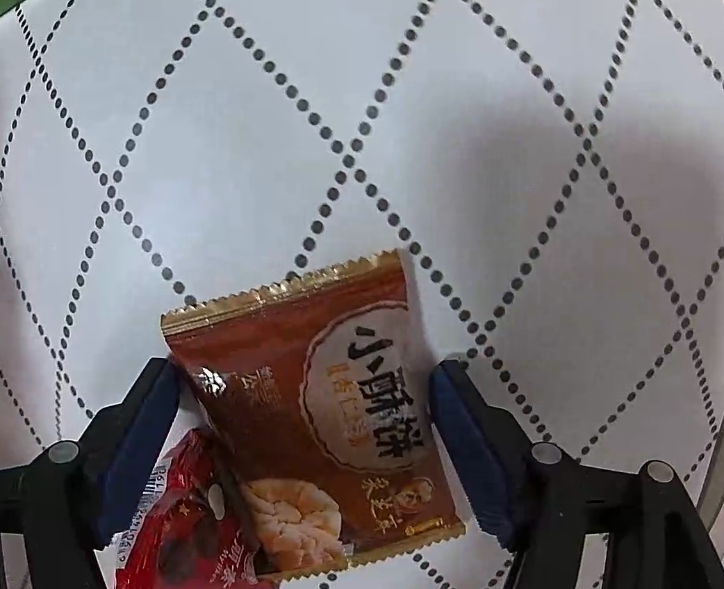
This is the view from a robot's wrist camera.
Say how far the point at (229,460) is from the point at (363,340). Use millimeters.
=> 54 millimeters
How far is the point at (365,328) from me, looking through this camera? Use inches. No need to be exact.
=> 4 inches
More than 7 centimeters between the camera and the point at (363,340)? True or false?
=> True
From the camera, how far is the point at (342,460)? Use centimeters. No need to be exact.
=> 12 centimeters
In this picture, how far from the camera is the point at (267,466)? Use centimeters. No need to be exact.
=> 12 centimeters
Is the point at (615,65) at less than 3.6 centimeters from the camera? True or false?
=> False
